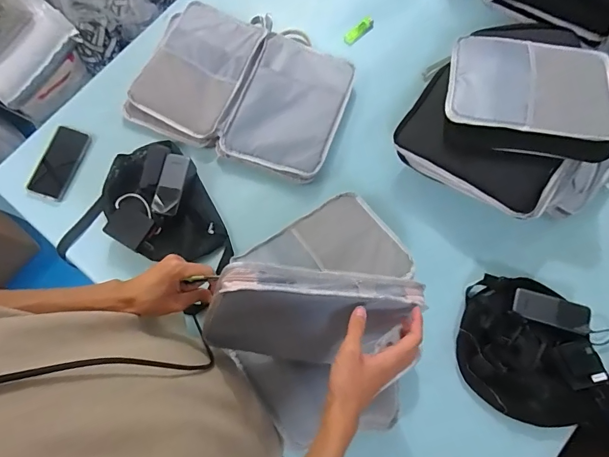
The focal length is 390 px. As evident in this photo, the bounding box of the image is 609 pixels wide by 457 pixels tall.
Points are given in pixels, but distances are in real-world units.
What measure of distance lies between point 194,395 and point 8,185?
677 mm

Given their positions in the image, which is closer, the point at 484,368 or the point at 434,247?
the point at 484,368

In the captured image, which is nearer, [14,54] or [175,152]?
[175,152]

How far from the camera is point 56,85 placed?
151.1 centimetres

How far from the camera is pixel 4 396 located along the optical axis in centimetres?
23.7

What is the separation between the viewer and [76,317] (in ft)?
1.278

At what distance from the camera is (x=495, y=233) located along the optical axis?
826 millimetres

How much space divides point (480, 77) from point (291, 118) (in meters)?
0.364

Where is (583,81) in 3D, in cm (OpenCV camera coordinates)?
(49.8, -26.2, 76.1)

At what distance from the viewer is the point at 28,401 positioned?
249 millimetres

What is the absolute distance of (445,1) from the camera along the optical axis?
0.980 m

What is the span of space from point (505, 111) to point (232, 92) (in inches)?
20.58

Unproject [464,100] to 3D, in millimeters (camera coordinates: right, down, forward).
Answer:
(286, -229, 748)

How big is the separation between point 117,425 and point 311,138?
65.3 centimetres

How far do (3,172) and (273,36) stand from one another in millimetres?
644

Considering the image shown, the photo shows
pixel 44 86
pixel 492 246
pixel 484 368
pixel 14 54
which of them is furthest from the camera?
pixel 44 86

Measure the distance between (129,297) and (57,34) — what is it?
1348mm

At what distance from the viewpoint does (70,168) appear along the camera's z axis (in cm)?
81.2

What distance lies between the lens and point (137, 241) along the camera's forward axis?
2.460ft

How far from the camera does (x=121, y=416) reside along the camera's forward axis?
0.312 meters

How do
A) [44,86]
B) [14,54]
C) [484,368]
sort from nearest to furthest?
[484,368] → [14,54] → [44,86]

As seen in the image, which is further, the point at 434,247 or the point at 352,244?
the point at 434,247

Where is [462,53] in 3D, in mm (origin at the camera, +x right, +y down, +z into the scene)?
(298, -333, 798)
